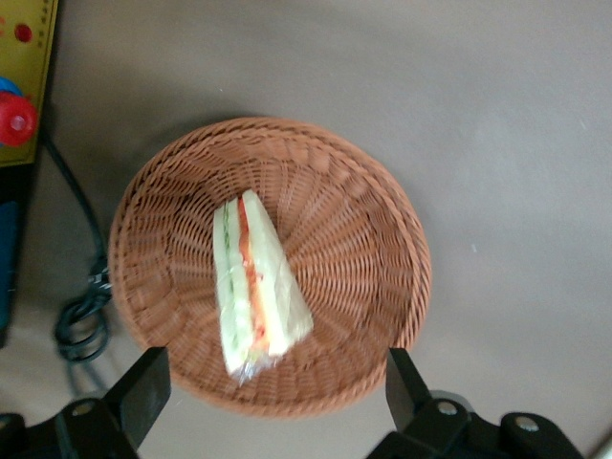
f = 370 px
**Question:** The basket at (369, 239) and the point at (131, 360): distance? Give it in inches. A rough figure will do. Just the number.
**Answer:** 12

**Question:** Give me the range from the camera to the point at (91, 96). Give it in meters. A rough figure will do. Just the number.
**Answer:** 0.35

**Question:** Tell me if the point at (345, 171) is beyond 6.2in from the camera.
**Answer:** yes

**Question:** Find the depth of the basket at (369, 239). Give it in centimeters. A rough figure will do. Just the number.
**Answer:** 36

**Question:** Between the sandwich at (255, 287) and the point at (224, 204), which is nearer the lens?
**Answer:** sandwich at (255, 287)

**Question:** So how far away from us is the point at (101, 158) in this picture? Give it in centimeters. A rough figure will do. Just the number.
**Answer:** 37

